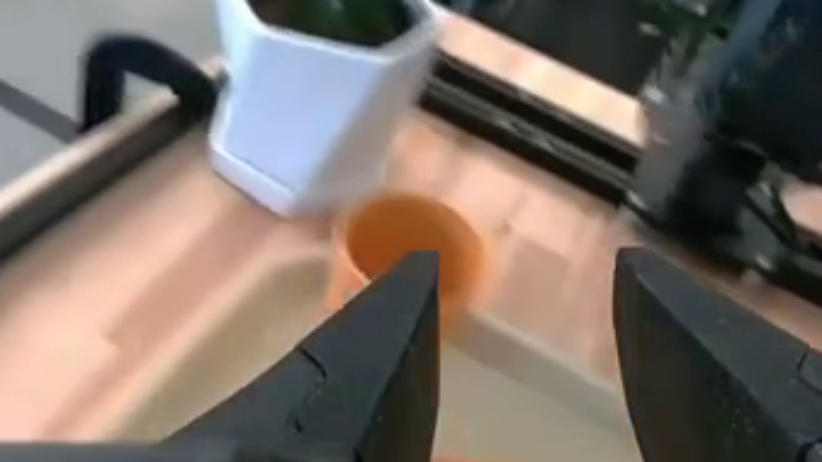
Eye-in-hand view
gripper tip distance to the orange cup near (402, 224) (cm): 30.5
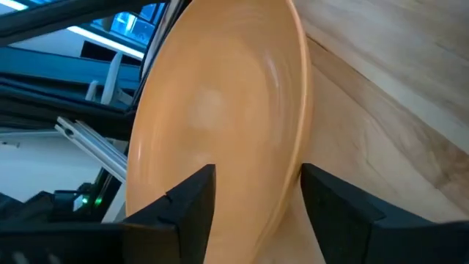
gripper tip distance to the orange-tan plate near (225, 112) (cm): 7.3
